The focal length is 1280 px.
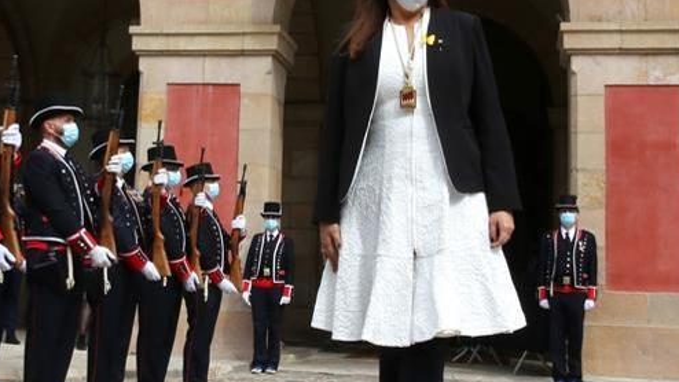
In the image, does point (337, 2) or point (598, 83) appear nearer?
point (598, 83)

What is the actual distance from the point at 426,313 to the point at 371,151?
66 centimetres

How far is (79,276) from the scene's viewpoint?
851 cm

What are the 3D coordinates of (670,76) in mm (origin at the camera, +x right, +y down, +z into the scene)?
(3599, -1264, 14224)

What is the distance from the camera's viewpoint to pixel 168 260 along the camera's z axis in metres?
10.2

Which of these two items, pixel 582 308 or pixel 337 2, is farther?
pixel 337 2

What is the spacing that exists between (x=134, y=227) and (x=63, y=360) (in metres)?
1.57

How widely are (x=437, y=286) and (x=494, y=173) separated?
482 mm

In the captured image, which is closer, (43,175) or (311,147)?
(43,175)

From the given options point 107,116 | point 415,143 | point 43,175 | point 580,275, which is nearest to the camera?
point 415,143

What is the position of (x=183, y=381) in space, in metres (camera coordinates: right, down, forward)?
(-1.33, 1.61, 10.87)

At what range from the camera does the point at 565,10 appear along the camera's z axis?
14846 mm

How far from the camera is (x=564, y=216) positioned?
14033 mm

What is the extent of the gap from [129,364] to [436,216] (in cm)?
903

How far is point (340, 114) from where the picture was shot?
15.7 feet

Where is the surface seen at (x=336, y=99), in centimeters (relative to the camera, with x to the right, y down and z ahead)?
(-1, -34, 481)

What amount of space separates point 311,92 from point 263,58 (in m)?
5.11

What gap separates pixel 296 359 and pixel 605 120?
489 cm

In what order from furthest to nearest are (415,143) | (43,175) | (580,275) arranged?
(580,275) > (43,175) > (415,143)

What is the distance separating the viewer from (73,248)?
8.24m

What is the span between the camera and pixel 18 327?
60.5 feet

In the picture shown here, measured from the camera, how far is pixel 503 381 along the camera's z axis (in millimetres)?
13928

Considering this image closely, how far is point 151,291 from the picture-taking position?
9.76 metres
